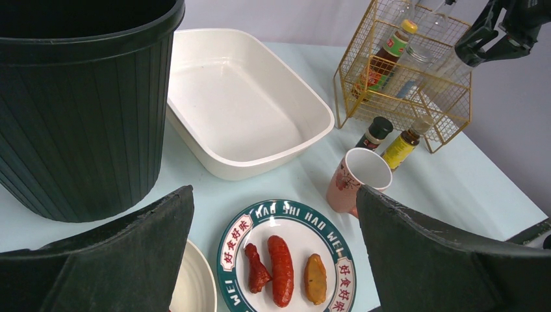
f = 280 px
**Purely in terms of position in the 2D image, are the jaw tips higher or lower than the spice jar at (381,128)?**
In the 2D image, the jaw tips appear lower than the spice jar at (381,128).

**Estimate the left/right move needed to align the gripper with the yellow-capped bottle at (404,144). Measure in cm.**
Just about 24 centimeters to the right.

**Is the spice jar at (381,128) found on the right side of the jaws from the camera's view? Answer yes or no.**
Yes.

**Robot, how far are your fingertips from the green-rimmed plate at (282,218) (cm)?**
The gap is 30 centimeters.

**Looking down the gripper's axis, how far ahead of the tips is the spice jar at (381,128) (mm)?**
About 293 millimeters, forward only.

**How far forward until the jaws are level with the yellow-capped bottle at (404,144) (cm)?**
Looks like 27 centimeters.

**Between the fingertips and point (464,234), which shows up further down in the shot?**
Point (464,234) is further down in the shot.

